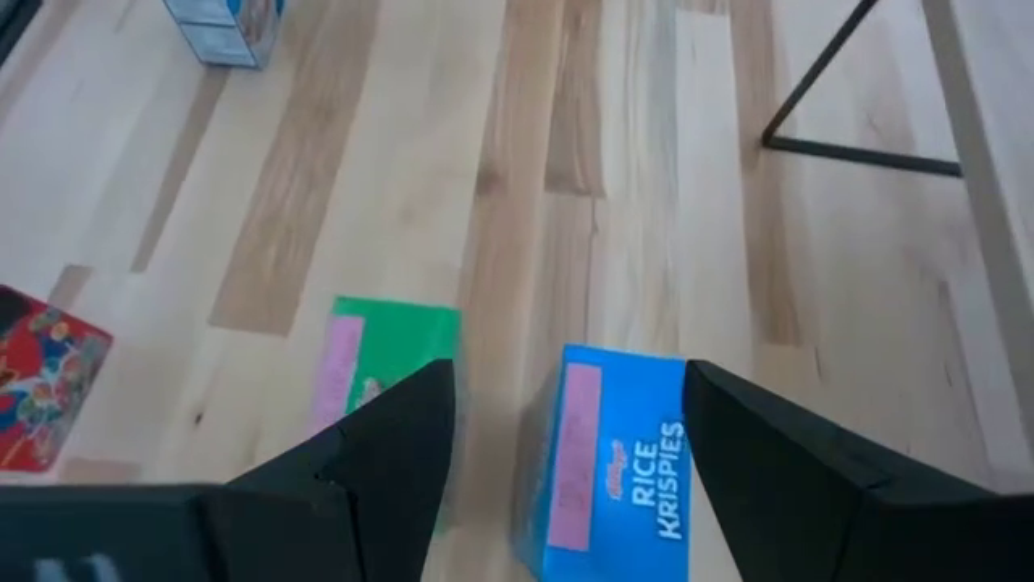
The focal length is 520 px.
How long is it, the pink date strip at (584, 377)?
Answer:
5.4 cm
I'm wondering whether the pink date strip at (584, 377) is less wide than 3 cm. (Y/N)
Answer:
Y
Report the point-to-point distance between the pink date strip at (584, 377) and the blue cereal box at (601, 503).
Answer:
3.7 cm
